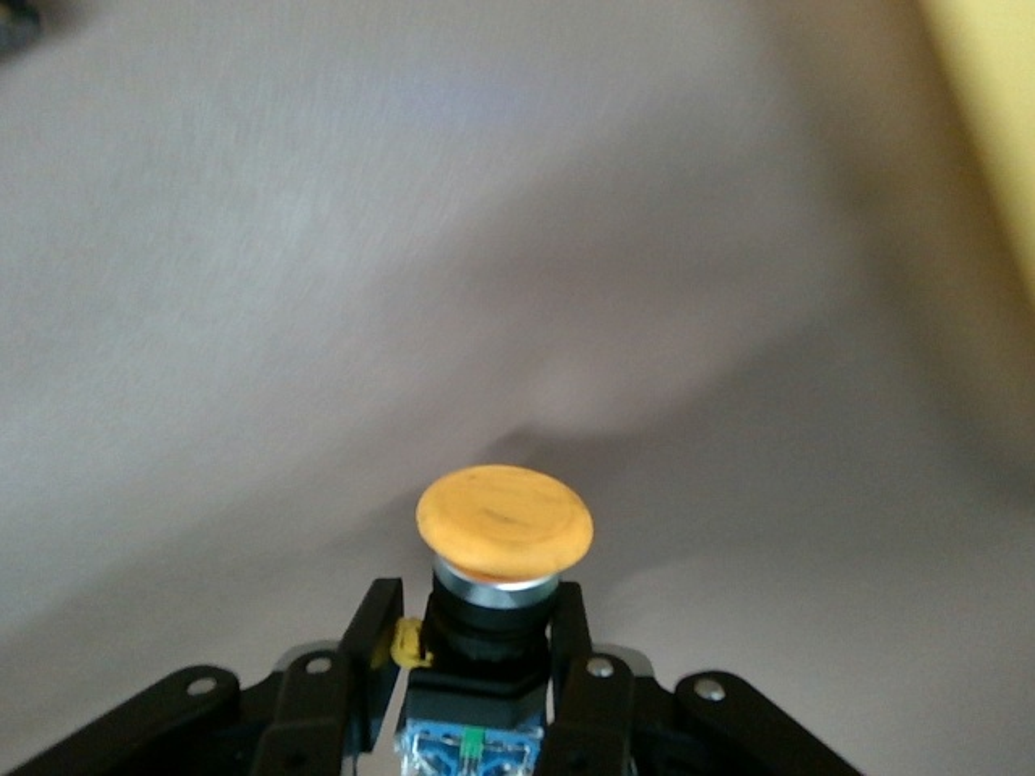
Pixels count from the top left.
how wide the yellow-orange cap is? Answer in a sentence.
I'd estimate 1.5 inches.

